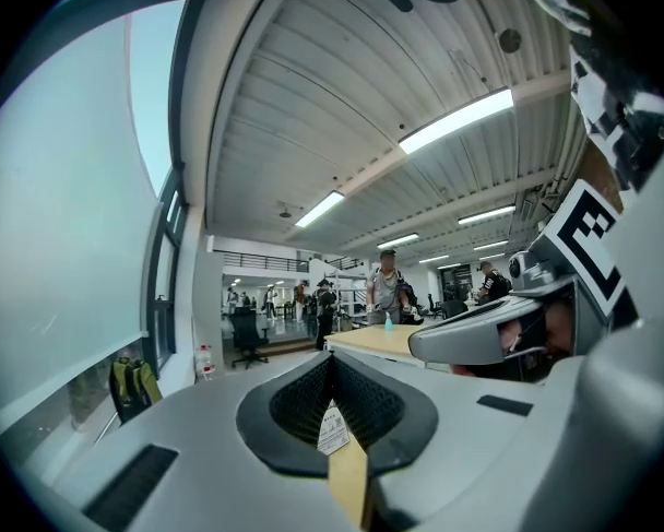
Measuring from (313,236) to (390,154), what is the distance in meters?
2.921

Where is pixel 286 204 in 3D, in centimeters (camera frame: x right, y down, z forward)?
(-82.8, -112.9, 289.3)

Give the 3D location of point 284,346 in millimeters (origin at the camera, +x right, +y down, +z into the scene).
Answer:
(-986, 1678, 3144)

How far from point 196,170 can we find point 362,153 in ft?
6.673

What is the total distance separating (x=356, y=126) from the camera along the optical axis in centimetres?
147.6

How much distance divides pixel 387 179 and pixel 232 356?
407.1cm

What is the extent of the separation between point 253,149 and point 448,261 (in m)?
5.780

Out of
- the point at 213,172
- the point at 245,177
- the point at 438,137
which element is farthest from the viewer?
the point at 245,177

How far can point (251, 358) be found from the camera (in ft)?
7.831

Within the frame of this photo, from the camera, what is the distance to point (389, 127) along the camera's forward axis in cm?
146.4

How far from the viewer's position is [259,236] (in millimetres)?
3764

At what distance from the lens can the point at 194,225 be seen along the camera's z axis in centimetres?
206.1

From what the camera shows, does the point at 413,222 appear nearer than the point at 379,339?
No

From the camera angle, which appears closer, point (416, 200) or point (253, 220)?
point (416, 200)

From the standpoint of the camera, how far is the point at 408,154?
5.231ft

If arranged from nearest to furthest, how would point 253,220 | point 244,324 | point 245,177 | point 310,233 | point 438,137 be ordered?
point 438,137 < point 245,177 < point 244,324 < point 253,220 < point 310,233

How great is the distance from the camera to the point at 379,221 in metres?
3.672

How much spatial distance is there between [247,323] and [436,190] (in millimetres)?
4148

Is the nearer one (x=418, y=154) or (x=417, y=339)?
(x=417, y=339)

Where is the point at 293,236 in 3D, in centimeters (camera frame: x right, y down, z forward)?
(-98.4, -75.5, 412.0)

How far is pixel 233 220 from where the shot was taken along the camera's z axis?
3.198 m

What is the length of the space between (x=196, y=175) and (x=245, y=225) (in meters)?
1.991

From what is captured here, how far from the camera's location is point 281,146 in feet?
5.543
